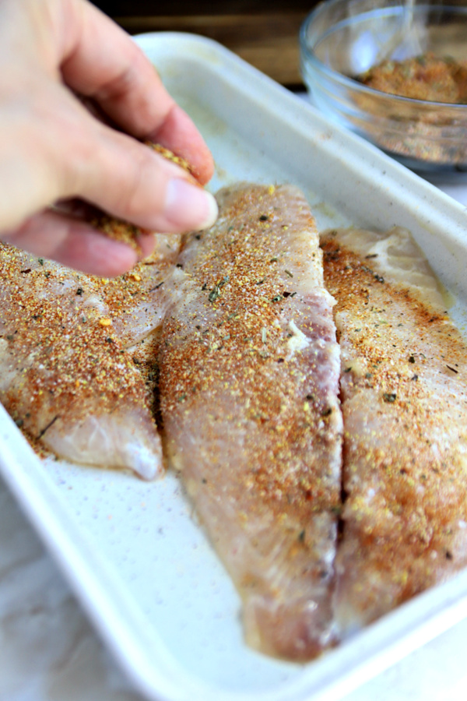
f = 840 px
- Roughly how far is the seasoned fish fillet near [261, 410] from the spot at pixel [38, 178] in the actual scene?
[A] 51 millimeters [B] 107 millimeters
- [B]
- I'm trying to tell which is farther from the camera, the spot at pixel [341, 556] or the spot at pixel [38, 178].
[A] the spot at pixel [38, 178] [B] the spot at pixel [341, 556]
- [B]
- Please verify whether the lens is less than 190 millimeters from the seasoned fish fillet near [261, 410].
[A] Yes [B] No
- [B]
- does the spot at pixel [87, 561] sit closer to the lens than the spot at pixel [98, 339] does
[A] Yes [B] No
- [A]
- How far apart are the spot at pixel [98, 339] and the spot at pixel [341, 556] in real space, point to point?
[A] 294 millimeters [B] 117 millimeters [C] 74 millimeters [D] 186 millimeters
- [B]
